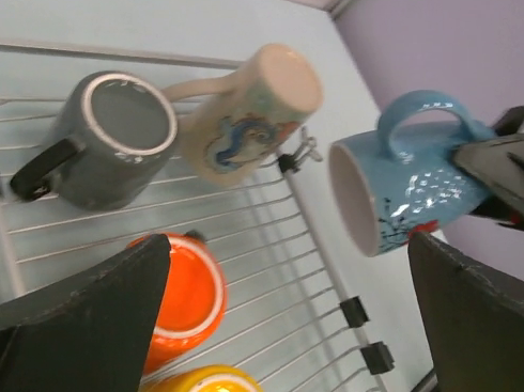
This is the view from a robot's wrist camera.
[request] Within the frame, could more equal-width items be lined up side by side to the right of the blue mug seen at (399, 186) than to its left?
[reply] No
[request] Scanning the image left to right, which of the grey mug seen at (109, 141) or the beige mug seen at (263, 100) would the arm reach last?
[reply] The beige mug
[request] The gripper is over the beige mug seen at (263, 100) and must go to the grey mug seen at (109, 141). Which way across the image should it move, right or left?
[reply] Left
